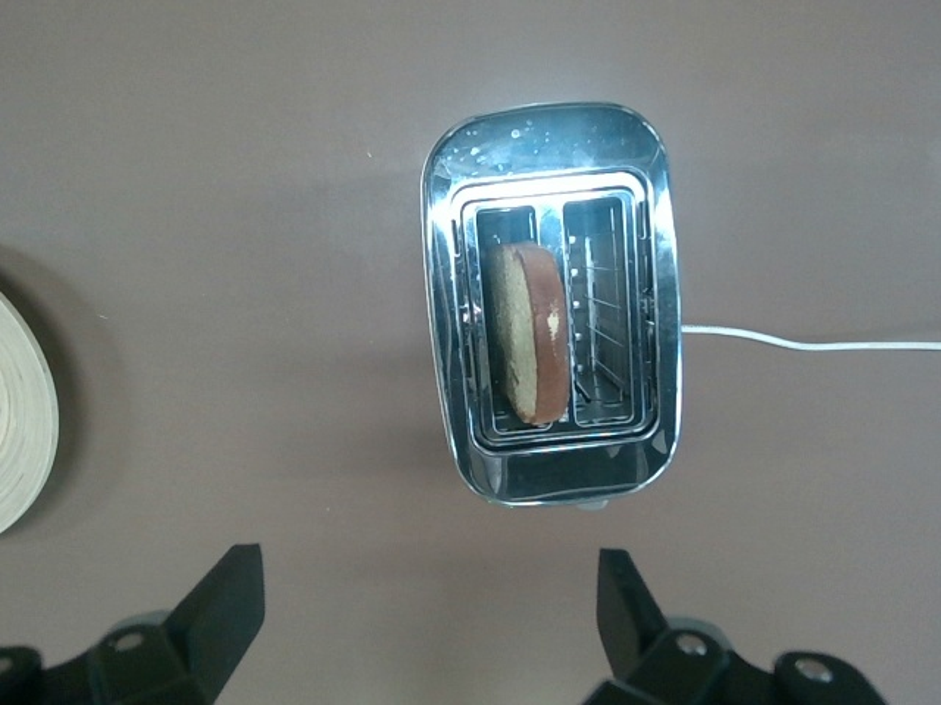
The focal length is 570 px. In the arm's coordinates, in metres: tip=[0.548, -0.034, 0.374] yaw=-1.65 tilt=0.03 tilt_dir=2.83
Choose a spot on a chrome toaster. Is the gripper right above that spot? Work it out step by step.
Chrome toaster: pixel (552, 163)
Where the gripper would land: (456, 403)
Gap right in the image: about 0.059 m
Gap up in the image: about 0.145 m
Image right, in the arm's axes = (cos(yaw), sin(yaw)) = (cos(-1.65), sin(-1.65)) = (-0.079, -0.997)
Image up, in the arm's axes = (-sin(yaw), cos(yaw)) = (0.997, -0.079)
Move = gap right * image right + gap up * image up = 0.059 * (-0.079, -0.997) + 0.145 * (0.997, -0.079) = (0.140, -0.070) m
New position = tip + move = (0.548, -0.034) + (0.140, -0.070) = (0.688, -0.104) m
Distance to move = sqrt(0.140^2 + (-0.070)^2) = 0.157 m
Lined up (within 0.02 m)? 0.157 >= 0.02, so no
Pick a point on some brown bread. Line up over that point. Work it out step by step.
Brown bread: pixel (530, 334)
Where the gripper would land: (456, 403)
Gap right in the image: about 0.042 m
Gap up in the image: about 0.049 m
Image right, in the arm's axes = (cos(yaw), sin(yaw)) = (cos(-1.65), sin(-1.65)) = (-0.079, -0.997)
Image up, in the arm's axes = (-sin(yaw), cos(yaw)) = (0.997, -0.079)
Move = gap right * image right + gap up * image up = 0.042 * (-0.079, -0.997) + 0.049 * (0.997, -0.079) = (0.046, -0.046) m
New position = tip + move = (0.548, -0.034) + (0.046, -0.046) = (0.594, -0.080) m
Distance to move = sqrt(0.046^2 + (-0.046)^2) = 0.065 m
Lined up already (within 0.02 m)? 0.065 >= 0.02, so no
